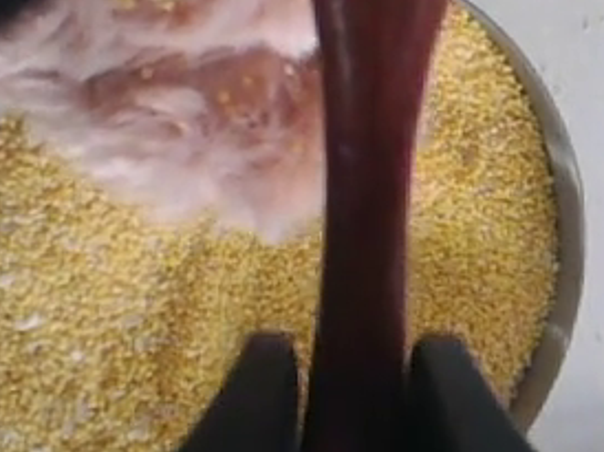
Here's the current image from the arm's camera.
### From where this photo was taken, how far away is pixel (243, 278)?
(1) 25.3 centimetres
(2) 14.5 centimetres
1

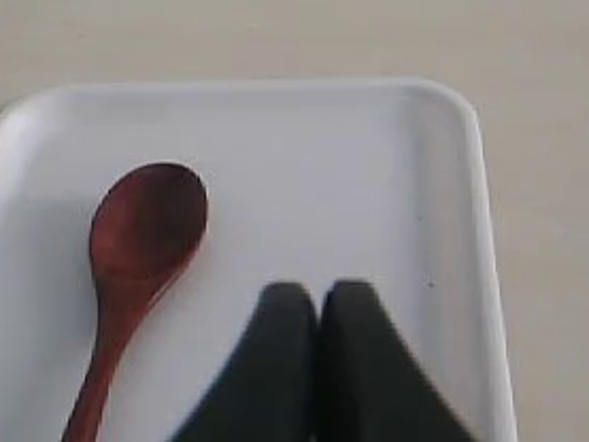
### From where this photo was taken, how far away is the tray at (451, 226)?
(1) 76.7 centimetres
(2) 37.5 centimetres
2

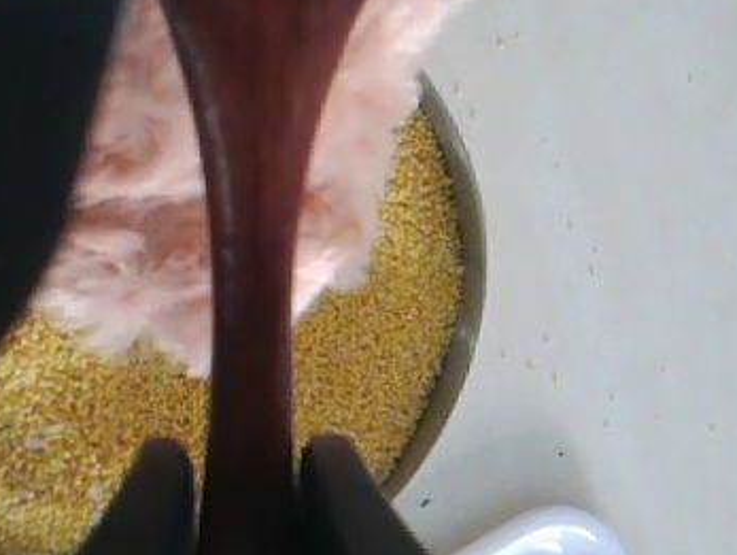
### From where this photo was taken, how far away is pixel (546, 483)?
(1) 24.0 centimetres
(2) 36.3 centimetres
2

